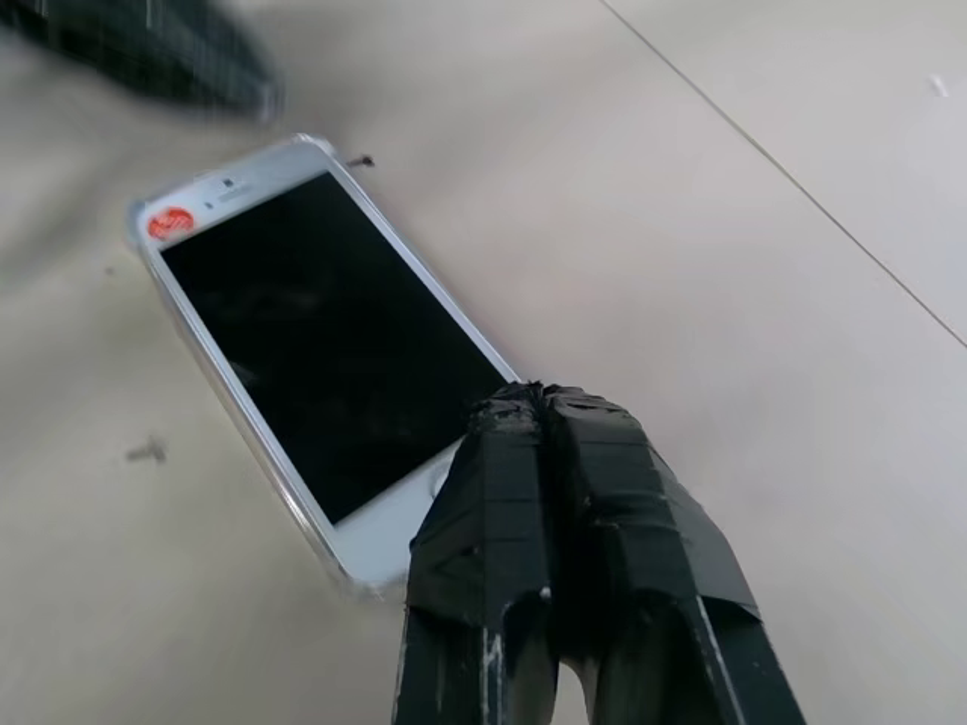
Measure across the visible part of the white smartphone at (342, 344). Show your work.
Real span: about 6.1 cm
Edges: (232, 413), (440, 284)
Apparent span = sqrt((440 - 232)^2 + (413 - 284)^2) = 245 px
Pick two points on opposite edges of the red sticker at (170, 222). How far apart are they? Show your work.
Real span: about 1.1 cm
Edges: (149, 230), (190, 215)
Apparent span = sqrt((190 - 149)^2 + (230 - 215)^2) = 44 px
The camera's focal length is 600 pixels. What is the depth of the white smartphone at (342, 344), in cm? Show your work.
Depth = focal length * real span / apparent span = 600 * 6.1 / 245 = 14.9 cm
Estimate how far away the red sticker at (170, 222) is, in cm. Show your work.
Depth = focal length * real span / apparent span = 600 * 1.1 / 44 = 15.0 cm
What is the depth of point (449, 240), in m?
0.165
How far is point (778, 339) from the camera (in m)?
0.162
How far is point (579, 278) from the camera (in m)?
0.164
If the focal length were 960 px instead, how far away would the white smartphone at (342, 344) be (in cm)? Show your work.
Depth = focal length * real span / apparent span = 960 * 6.1 / 245 = 23.9 cm
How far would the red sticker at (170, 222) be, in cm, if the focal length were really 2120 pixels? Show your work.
Depth = focal length * real span / apparent span = 2120 * 1.1 / 44 = 53.0 cm
